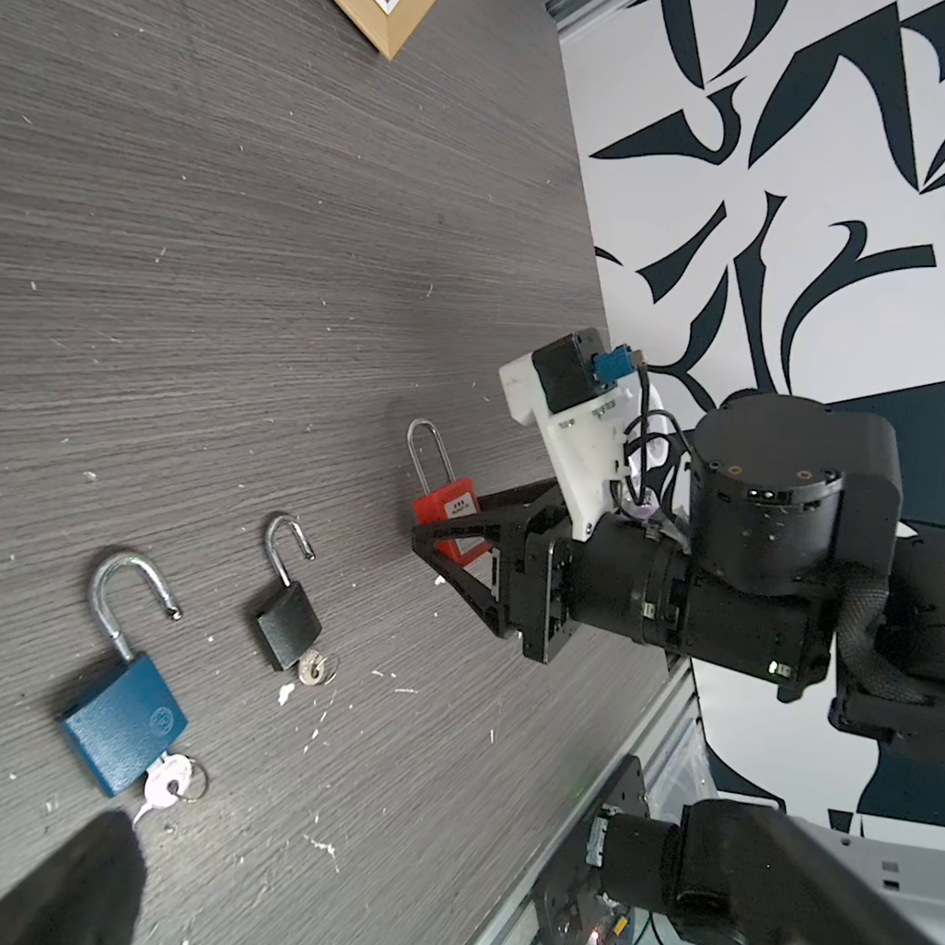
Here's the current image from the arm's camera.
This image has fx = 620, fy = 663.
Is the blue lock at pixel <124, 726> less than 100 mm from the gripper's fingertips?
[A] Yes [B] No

[B]

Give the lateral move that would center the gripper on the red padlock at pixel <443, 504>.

Right by 11 mm

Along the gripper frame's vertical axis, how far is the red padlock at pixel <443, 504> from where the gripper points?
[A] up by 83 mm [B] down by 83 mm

[B]

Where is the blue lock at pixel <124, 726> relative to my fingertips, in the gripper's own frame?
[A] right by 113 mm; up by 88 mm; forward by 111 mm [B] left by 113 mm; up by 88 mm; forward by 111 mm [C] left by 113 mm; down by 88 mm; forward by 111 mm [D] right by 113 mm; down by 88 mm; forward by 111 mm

[C]

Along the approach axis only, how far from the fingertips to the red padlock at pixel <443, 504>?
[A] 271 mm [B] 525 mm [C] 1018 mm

[A]

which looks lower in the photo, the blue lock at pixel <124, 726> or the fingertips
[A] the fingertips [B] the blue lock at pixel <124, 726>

[A]

